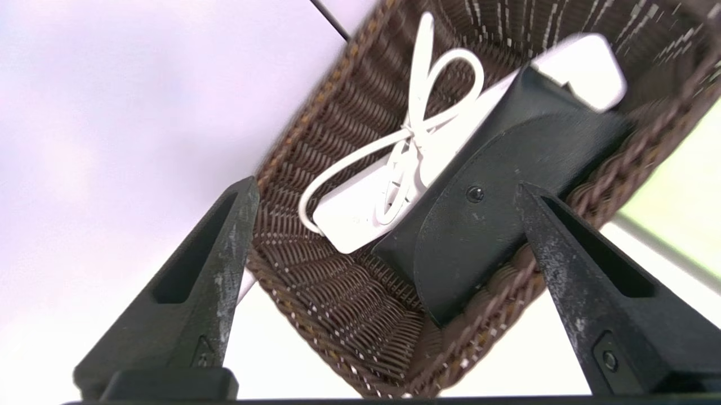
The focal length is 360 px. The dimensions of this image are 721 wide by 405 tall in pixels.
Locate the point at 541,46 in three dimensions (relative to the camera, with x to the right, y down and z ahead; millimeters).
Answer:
(138, -120, 273)

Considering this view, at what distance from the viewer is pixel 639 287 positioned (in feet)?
0.26

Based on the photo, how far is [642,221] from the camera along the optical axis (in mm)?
260

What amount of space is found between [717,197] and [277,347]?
39.2cm

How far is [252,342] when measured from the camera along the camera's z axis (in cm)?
40.2

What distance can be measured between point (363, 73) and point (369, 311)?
183mm

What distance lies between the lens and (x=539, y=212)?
0.349 ft

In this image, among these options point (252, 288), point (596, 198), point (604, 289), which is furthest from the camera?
point (252, 288)

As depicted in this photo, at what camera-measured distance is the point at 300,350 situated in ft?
1.22

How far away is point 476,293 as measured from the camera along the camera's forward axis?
22.9cm

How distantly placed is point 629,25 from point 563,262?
0.20 m

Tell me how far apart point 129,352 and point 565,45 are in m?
0.27

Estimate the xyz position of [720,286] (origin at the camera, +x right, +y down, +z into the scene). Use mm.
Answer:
(239, 54, 239)

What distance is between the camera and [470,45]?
310mm

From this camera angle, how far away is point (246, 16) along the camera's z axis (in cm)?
21.5

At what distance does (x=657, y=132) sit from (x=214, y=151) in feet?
0.88

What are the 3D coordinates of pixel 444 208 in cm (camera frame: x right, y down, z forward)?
(5.3, 0.3, 22.7)

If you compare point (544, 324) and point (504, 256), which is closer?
point (504, 256)

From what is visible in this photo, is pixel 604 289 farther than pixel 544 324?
No

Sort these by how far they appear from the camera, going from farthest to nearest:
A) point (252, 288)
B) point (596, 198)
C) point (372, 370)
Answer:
point (252, 288) > point (372, 370) > point (596, 198)

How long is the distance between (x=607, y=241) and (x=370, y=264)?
0.810ft

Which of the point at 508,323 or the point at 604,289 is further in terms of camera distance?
the point at 508,323

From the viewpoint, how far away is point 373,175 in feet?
0.90
